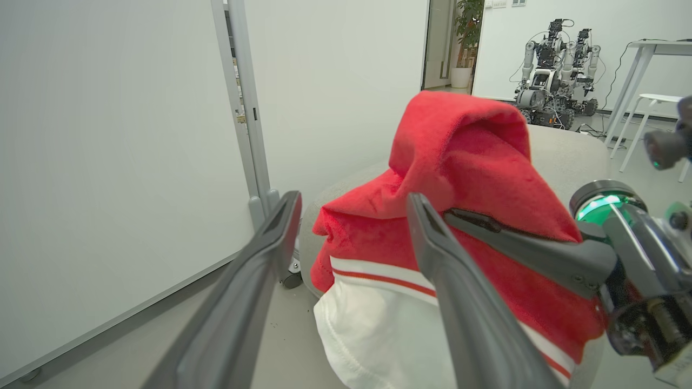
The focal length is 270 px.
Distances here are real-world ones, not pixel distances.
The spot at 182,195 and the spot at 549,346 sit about 0.738 m from each other.
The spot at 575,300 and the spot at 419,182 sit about 0.097 m from each other.
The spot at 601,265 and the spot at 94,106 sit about 0.734 m from each other.
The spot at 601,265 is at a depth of 0.115 m.
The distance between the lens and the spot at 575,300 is 0.126 m.
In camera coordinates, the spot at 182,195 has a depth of 0.657 m.
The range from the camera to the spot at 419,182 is 0.127 m.
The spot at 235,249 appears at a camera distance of 0.811 m.
